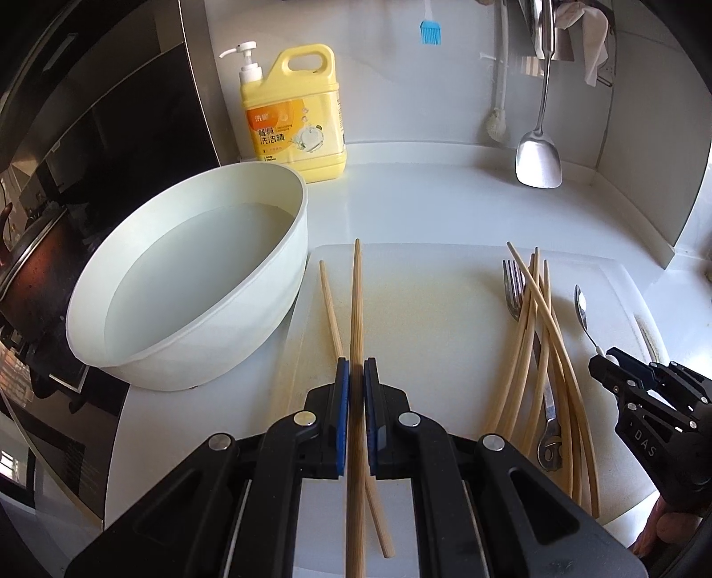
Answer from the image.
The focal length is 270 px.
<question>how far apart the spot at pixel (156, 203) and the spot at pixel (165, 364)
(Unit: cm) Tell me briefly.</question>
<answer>They're about 27.6 cm apart.</answer>
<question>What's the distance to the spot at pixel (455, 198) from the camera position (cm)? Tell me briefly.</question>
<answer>I'd estimate 33.9 cm.</answer>
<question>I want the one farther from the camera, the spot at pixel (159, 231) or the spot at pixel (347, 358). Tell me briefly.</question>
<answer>The spot at pixel (159, 231) is farther.</answer>
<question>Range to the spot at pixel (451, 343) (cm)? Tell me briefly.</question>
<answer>The camera is 18.8 cm from the spot at pixel (451, 343).</answer>
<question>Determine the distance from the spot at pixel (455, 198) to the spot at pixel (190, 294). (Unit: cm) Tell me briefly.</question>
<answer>Best guess: 34.2 cm.</answer>
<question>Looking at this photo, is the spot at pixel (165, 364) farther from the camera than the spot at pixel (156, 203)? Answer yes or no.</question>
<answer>No.</answer>
